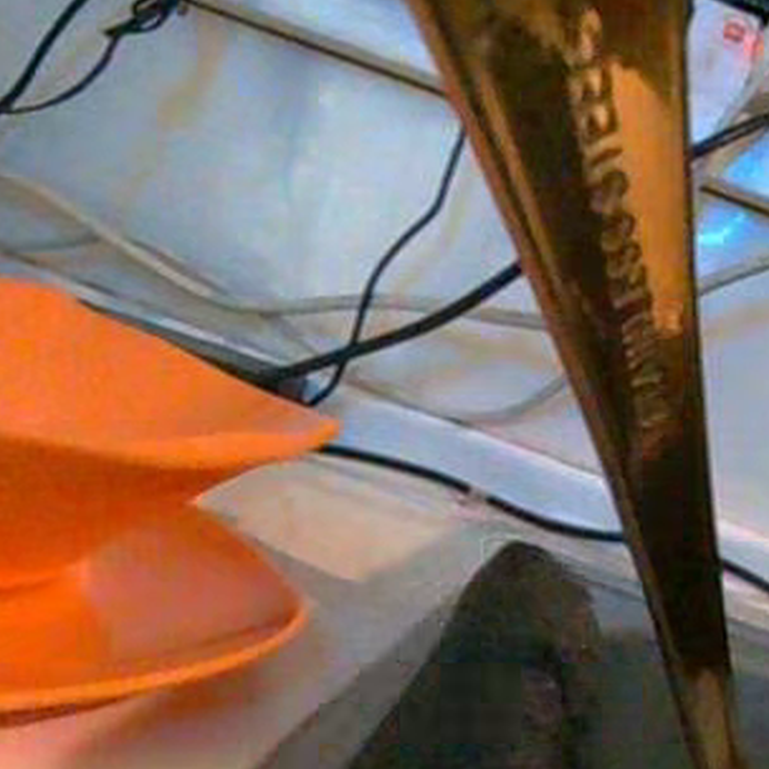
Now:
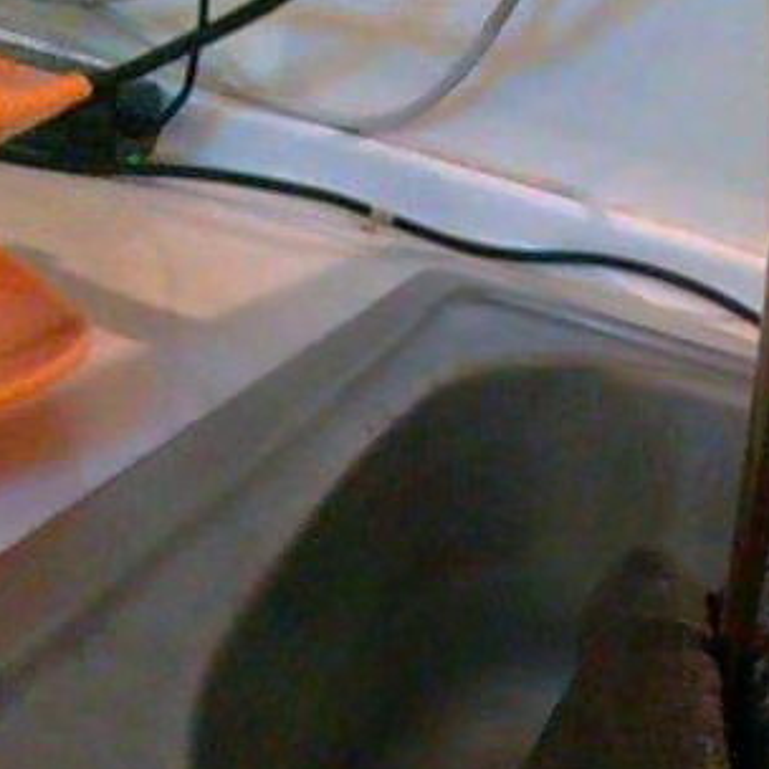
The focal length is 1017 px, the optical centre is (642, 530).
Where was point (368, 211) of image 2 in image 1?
[466, 489]
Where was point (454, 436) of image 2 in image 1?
hidden
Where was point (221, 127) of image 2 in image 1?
[351, 413]
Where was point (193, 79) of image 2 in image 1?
[340, 376]
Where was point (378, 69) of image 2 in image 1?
[487, 377]
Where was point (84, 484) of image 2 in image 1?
[283, 722]
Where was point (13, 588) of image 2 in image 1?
out of view
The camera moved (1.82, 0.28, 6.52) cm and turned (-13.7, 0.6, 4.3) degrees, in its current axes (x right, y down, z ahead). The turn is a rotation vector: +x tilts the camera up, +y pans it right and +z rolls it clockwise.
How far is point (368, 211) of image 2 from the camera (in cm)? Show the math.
In image 1: (466, 489)
Lens distortion: small
With the camera's turn undone = (466, 489) rotated by (13.7, -0.6, -4.3) degrees = (436, 253)
Disparity in x = 436 - 368 = 68 px
Pixels from centre = 436 - 642 = -206 px
Depth = (focal length * move right - pixels from centre * move ahead) / disparity = (1017 * 1.82 - (-206) * 6.52) / 68 = (1850.94 - (-1343.12)) / 68 = 3194.06 / 68 = 47.0 cm
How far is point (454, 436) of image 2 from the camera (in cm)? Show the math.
In image 1: hidden, so can't triangulate
Depth by eye: about 34.3 cm
